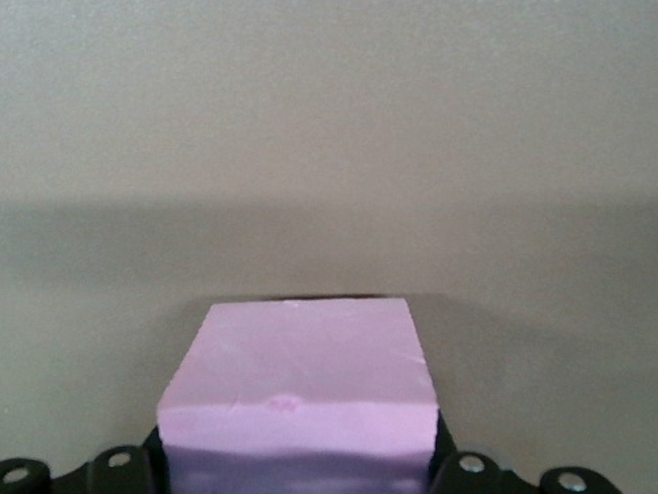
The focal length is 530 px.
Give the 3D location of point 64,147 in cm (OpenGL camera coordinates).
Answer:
(-9.3, 3.5, -18.5)

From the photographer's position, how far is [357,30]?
0.539 ft

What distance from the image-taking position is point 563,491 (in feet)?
0.342

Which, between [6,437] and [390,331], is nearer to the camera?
[390,331]

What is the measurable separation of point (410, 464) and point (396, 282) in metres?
0.073

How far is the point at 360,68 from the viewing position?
0.550ft

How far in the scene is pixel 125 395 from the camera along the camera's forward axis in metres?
0.212

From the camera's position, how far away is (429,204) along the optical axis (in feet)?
0.585

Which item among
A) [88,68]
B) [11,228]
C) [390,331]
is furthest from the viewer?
[11,228]

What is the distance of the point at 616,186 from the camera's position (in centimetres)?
17.1

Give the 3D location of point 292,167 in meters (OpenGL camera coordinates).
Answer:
(-0.012, 0.027, -0.179)

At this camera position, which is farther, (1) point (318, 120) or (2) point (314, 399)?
(1) point (318, 120)

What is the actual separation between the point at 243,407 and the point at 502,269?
105mm

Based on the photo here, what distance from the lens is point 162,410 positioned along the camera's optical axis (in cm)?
12.3

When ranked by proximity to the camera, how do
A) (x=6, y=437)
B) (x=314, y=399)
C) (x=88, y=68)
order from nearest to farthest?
(x=314, y=399) < (x=88, y=68) < (x=6, y=437)

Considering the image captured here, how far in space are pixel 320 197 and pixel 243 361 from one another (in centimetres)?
6.5

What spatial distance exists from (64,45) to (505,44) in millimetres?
145

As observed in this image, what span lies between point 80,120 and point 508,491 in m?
0.171

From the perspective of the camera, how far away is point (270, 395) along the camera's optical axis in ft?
0.412

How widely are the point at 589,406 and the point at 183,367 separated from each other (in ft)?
0.488

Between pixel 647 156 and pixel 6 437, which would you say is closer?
pixel 647 156

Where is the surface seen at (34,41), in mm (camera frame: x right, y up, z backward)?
(-99, 69, -175)

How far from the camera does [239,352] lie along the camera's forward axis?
0.479 ft
